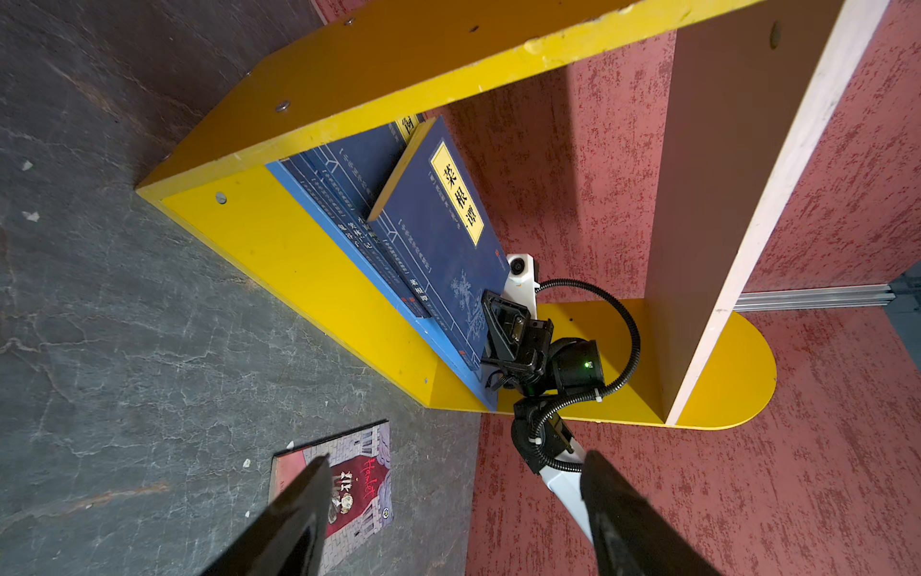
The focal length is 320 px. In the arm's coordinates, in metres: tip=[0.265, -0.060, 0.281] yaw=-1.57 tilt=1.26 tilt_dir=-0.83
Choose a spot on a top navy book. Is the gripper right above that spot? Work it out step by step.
Top navy book: at (438, 214)
Where the gripper would land: (44, 421)
Gap right in the image ≈ 0.131 m
Gap up in the image ≈ 0.146 m
Image right, in the arm's axes = (cos(yaw), sin(yaw)) = (cos(-1.57), sin(-1.57)) = (0.001, -1.000)
Image up, in the arm's axes = (-sin(yaw), cos(yaw)) = (1.000, 0.001)
Move = gap right · image right + gap up · image up = 0.131 · (0.001, -1.000) + 0.146 · (1.000, 0.001) = (0.146, -0.131) m
Goal = tip + move = (0.265, -0.060) + (0.146, -0.131) = (0.411, -0.191) m
Length of the move = √(0.146² + (-0.131)²) = 0.196 m
Lined up (within 0.02 m)? 0.196 ≥ 0.02, so no
